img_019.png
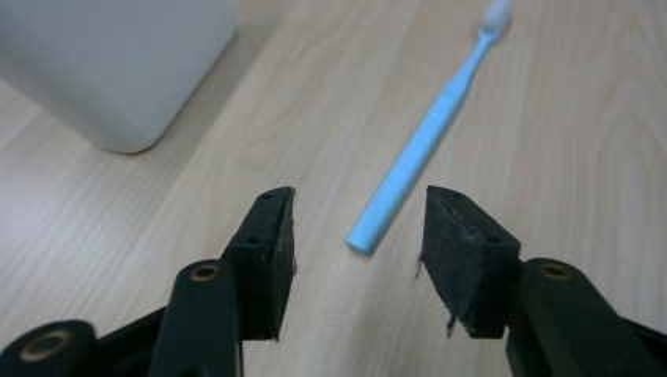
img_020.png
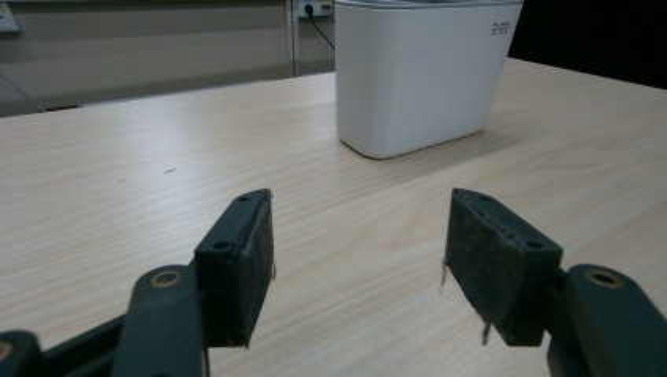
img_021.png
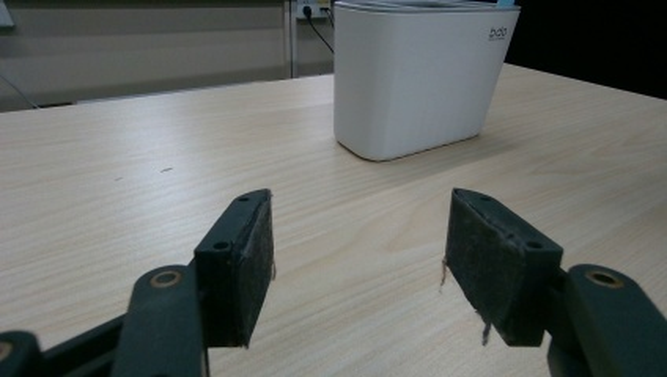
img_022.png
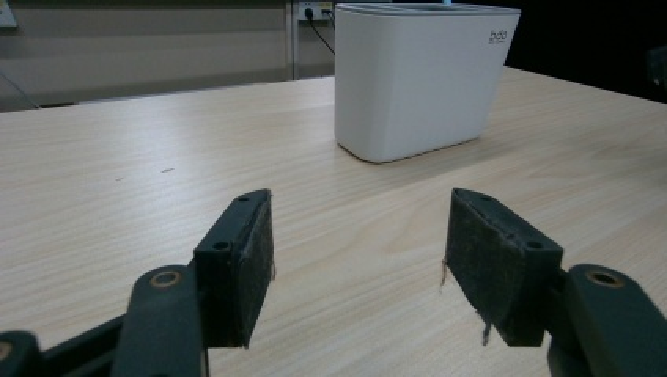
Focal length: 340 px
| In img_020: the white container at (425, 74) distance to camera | 250 mm |
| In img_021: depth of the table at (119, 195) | 226 mm |
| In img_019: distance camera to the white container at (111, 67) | 192 mm |
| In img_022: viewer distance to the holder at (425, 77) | 252 mm |
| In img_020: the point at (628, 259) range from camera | 188 mm |
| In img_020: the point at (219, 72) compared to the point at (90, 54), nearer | The point at (90, 54) |
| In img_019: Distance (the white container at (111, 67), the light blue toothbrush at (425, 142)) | 181 mm |
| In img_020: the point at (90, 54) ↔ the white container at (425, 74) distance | 1361 mm |
